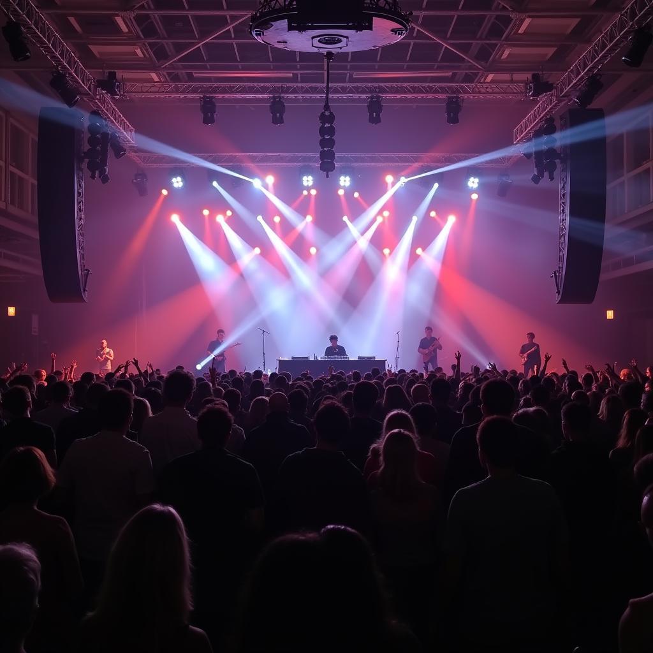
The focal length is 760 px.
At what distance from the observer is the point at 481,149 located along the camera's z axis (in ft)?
72.0

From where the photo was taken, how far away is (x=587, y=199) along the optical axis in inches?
512

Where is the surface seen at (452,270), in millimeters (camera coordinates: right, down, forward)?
(3929, -1741, 23734)

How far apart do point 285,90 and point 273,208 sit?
514cm

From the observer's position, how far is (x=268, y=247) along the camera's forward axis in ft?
77.7

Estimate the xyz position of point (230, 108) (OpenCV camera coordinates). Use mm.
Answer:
(-2773, -6311, 21984)

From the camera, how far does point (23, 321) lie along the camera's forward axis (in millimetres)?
22547

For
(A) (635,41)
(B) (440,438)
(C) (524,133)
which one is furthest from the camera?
(C) (524,133)

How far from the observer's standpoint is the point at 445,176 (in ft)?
75.9

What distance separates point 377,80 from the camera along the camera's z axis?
60.7ft

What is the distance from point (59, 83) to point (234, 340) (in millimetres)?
11127

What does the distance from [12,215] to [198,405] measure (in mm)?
11967

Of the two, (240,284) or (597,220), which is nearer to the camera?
(597,220)

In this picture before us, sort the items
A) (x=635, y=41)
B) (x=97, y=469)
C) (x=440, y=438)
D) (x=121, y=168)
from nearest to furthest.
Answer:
(x=97, y=469) → (x=440, y=438) → (x=635, y=41) → (x=121, y=168)

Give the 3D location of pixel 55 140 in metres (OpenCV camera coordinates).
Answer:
(-4.48, -3.07, 12.56)

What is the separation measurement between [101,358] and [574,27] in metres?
13.1

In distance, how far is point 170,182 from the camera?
2225cm

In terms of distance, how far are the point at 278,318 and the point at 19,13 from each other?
13512 millimetres

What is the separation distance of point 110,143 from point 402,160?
29.2 feet

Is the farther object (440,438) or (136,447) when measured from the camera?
(440,438)

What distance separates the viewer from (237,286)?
78.5ft

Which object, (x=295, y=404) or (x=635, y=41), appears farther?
(x=635, y=41)

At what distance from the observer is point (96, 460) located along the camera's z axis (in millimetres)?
4035
